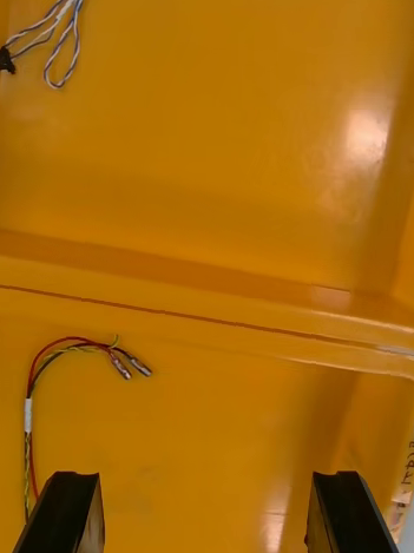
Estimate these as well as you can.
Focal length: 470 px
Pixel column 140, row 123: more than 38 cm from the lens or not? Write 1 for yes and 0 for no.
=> 0
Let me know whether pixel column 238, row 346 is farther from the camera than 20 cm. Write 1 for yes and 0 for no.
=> 1
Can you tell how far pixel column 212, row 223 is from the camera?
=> 30.9 cm
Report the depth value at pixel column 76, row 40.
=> 27.5 cm
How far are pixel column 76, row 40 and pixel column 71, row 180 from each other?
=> 8.4 cm
